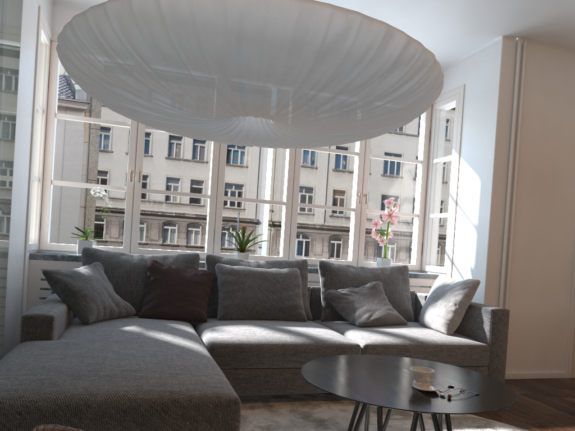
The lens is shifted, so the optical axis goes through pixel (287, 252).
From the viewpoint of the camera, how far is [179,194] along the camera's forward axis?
424 centimetres

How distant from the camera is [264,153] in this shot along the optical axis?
189 ft

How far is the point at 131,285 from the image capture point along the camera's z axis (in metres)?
3.44

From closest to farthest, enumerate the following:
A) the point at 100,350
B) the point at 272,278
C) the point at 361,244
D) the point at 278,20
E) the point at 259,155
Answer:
the point at 278,20, the point at 100,350, the point at 272,278, the point at 361,244, the point at 259,155

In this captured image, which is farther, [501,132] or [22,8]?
[501,132]

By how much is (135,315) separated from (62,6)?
99.9 inches

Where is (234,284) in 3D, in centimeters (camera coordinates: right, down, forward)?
(-38, 23, 356)

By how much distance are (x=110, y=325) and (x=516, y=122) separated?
347 centimetres

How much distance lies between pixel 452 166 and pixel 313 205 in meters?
1.32

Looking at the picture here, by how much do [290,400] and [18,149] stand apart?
91.3 inches

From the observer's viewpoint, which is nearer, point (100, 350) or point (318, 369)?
point (318, 369)

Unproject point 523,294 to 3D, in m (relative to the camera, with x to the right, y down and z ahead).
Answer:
(1.97, 0.35, 4.15)

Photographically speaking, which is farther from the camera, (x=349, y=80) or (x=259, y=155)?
(x=259, y=155)

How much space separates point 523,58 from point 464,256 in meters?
1.67

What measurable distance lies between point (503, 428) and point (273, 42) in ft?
8.36

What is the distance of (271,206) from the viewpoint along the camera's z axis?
5527 cm

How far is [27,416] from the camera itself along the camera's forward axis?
5.41ft

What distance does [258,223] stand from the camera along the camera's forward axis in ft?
189

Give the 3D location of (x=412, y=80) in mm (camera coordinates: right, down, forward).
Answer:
(411, -567, 1632)

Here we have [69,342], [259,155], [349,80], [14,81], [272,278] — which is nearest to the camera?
[349,80]

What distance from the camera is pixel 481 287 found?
407 cm

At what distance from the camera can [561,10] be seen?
3.55 metres

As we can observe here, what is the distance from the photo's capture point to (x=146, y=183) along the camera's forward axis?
58.2m
